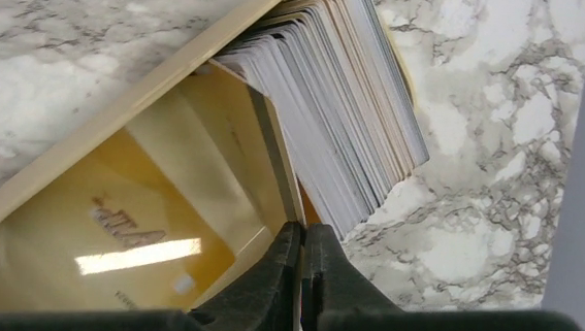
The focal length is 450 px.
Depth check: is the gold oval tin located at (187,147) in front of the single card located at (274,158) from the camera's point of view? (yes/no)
No
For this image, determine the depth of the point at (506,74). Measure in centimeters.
It's roughly 31.4 cm from the lens.
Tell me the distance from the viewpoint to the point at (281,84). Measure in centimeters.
The camera is 15.7 cm from the point at (281,84).
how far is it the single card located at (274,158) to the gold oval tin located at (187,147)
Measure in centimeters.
Estimated: 5.1 cm.
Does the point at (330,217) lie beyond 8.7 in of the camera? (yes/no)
No
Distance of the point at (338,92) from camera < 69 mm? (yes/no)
No
